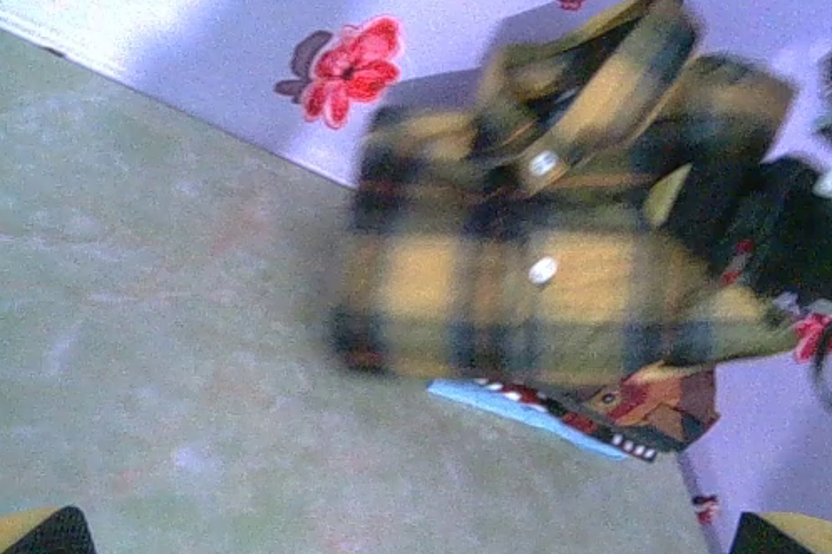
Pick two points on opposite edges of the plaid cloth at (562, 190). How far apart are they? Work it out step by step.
Actual size ~ 24.0 cm
Endpoints: (560, 38), (565, 385)
Apparent size = sqrt((565 - 560)**2 + (385 - 38)**2) = 347 px
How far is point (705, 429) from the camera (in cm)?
62.4
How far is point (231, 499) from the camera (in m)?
0.410
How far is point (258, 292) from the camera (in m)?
0.513
